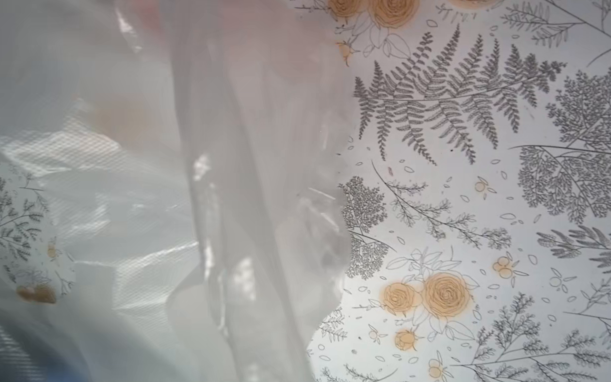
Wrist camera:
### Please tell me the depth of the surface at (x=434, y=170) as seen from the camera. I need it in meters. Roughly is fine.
The camera is 0.29 m from the surface at (x=434, y=170).

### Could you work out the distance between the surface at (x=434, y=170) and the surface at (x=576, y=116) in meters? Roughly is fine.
Roughly 0.11 m in a straight line.

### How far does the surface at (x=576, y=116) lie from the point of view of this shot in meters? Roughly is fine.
That's 0.26 m.

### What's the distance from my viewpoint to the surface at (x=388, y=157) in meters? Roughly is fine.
The depth is 0.30 m.

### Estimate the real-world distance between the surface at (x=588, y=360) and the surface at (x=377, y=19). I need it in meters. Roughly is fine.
Just about 0.32 m.

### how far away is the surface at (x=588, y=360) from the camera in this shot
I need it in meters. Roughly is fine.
Estimated at 0.27 m.

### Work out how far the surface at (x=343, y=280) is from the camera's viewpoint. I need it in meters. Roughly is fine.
Its depth is about 0.32 m.

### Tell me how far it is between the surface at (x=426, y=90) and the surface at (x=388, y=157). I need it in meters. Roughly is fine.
Roughly 0.06 m in a straight line.

